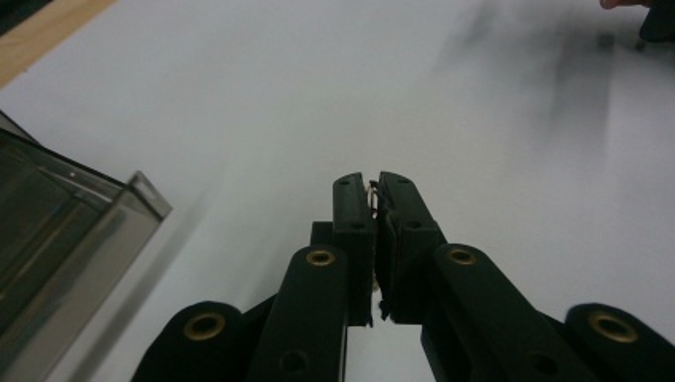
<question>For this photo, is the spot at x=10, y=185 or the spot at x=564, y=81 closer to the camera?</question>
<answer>the spot at x=10, y=185</answer>
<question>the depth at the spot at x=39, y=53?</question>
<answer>31 cm</answer>
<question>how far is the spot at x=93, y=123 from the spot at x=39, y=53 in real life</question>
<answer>12 cm</answer>
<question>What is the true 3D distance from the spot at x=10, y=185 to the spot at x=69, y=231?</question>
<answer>5 cm</answer>
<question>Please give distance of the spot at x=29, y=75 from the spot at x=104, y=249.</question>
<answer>27 cm</answer>
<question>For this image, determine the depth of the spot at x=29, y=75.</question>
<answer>29 cm</answer>
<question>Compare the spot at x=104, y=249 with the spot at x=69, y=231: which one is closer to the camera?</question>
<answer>the spot at x=104, y=249</answer>
